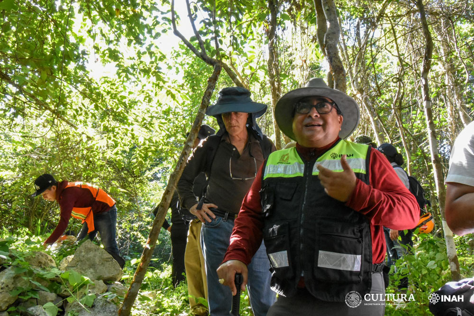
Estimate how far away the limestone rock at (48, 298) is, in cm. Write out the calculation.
Edges: (37, 298), (57, 298)
True span: about 20.0 cm
Span in pixels = 57 - 37 = 20 px
Focal length: about 410 px
Distance = focal length * true span / span in pixels = 410 * 20.0 / 20 = 410.0 cm
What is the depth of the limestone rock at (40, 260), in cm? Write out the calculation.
Edges: (24, 259), (53, 259)
True span: about 33.1 cm
Span in pixels = 53 - 24 = 29 px
Distance = focal length * true span / span in pixels = 410 * 33.1 / 29 = 468.0 cm
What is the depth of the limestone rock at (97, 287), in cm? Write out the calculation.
Edges: (88, 287), (107, 287)
True span: about 20.9 cm
Span in pixels = 107 - 88 = 19 px
Distance = focal length * true span / span in pixels = 410 * 20.9 / 19 = 451.0 cm
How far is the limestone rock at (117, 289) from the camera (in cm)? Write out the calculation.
Edges: (107, 285), (126, 293)
True span: about 23.2 cm
Span in pixels = sqrt((126 - 107)^2 + (293 - 285)^2) = 21 px
Distance = focal length * true span / span in pixels = 410 * 23.2 / 21 = 453.0 cm
